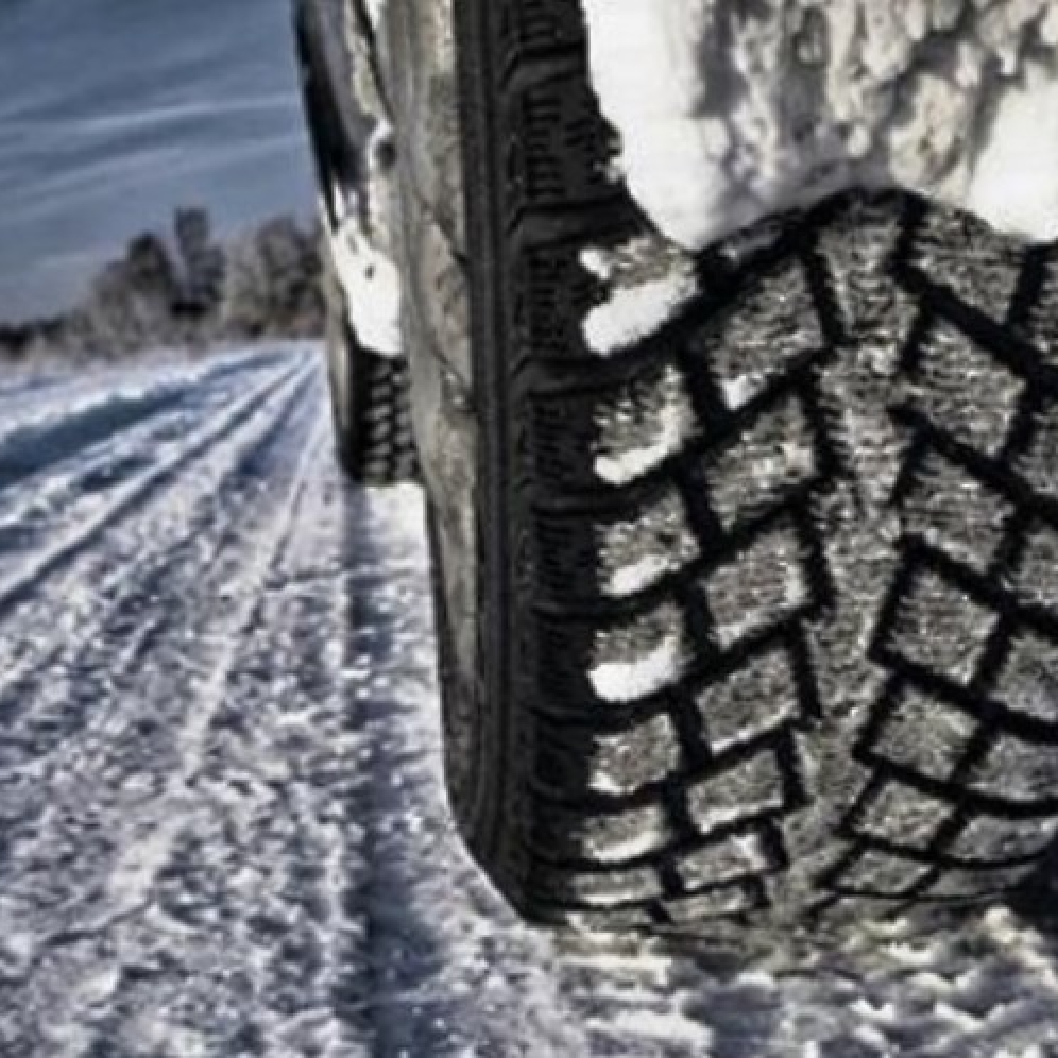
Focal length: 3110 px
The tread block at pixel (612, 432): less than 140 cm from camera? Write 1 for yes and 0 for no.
1

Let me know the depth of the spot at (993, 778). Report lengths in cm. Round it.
98 cm.

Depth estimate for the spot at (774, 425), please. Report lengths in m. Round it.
0.93 m.

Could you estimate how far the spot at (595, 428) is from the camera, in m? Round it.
0.93 m.

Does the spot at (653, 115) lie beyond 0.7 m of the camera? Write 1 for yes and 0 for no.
1

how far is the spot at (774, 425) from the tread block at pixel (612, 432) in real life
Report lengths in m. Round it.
0.05 m.

